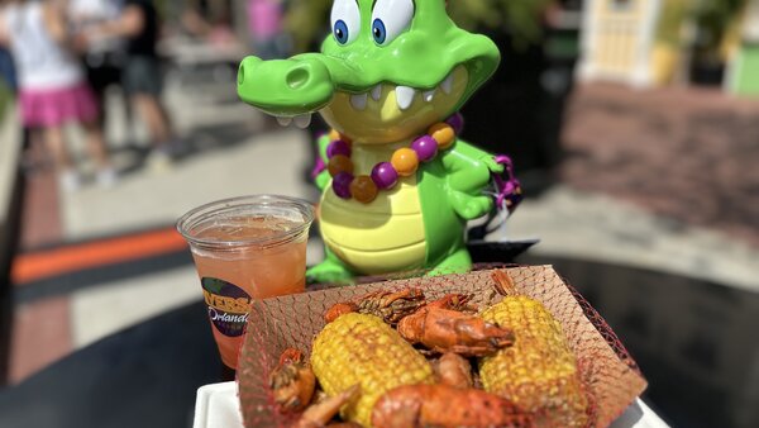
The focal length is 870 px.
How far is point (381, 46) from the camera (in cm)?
60.9
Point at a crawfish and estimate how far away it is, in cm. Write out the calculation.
Location: (453, 332)
Opposite edges: (400, 322), (512, 342)
Apparent size = √((512 - 400)² + (342 - 322)²) = 114 px
Real size ≈ 6.9 cm
Distance = focal length · real size / apparent size = 870 · 6.9 / 114 = 52.7 cm
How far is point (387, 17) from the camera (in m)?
0.60
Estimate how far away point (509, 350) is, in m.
0.51
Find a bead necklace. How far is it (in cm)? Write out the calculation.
Location: (387, 169)
Opposite edges: (333, 181), (463, 124)
Apparent size = √((463 - 333)² + (181 - 124)²) = 142 px
Real size ≈ 10.5 cm
Distance = focal length · real size / apparent size = 870 · 10.5 / 142 = 64.3 cm
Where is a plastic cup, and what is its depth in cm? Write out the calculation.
Location: (246, 257)
Opposite edges: (222, 360), (270, 195)
Apparent size = √((270 - 222)² + (360 - 195)²) = 172 px
Real size ≈ 11.9 cm
Distance = focal length · real size / apparent size = 870 · 11.9 / 172 = 60.2 cm
